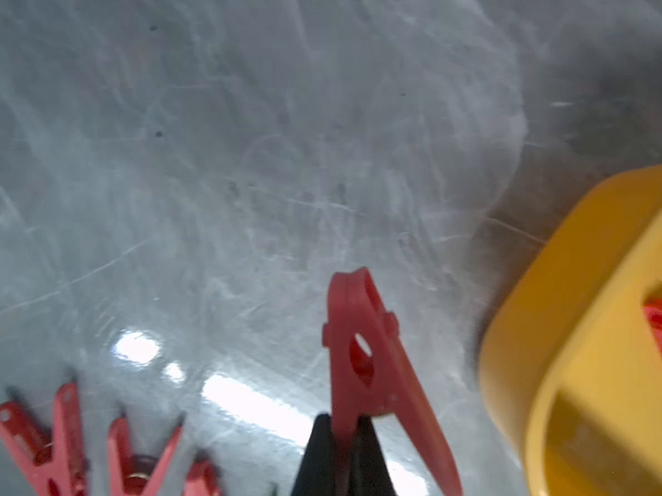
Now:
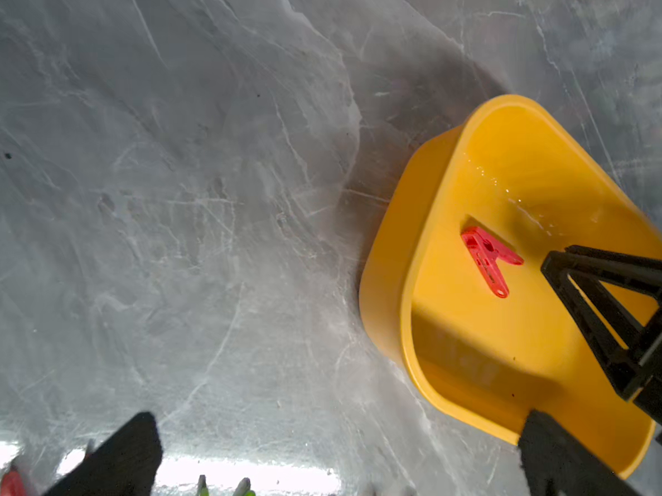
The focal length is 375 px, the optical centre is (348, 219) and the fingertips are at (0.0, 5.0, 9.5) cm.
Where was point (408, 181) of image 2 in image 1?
[581, 223]
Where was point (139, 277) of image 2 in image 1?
[249, 270]
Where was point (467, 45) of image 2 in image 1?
out of view
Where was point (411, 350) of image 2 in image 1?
[539, 440]
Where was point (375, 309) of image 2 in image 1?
[499, 372]
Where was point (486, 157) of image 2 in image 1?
out of view
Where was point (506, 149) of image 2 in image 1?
out of view
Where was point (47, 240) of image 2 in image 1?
[178, 218]
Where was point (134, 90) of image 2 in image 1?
[275, 79]
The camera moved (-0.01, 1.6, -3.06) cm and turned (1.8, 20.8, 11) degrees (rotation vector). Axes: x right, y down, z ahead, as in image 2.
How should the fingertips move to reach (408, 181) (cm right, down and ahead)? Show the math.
Match in image 1: (581, 223)
Lens distortion: small, but non-square pixels can throw off triangulation
Depth ≈ 21.8 cm
Right of the camera ≈ 3.5 cm
Down from the camera ≈ -2.0 cm
From the fingertips = (right, down, depth) - fingertips = (3.5, -2.0, 21.8) - (0.0, 5.0, 9.5) = (3.5, -7.0, 12.3) cm
Between the fingers? no
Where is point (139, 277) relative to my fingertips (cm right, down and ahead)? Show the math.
Match in image 1: (249, 270)
Lens distortion: small
Corrected for the turn = (249, 270) rotated by (-1.8, -20.8, -11) degrees = (96, 329)
Disparity in y = 329 - 277 = 52 px
Pixels from centre = 329 - 219 = 110 px
Depth = (focal length * move down - pixels from centre * move ahead) / disparity = (375 * 1.6 - 110 * (-3.06)) / 52 = (600 - (-336.6)) / 52 = 936.6 / 52 = 18.0 cm
Right of the camera ≈ -10.0 cm
Down from the camera ≈ 2.6 cm
From the fingertips = (right, down, depth) - fingertips = (-10.0, 2.6, 18.0) - (0.0, 5.0, 9.5) = (-10.0, -2.4, 8.5) cm
Between the fingers? no
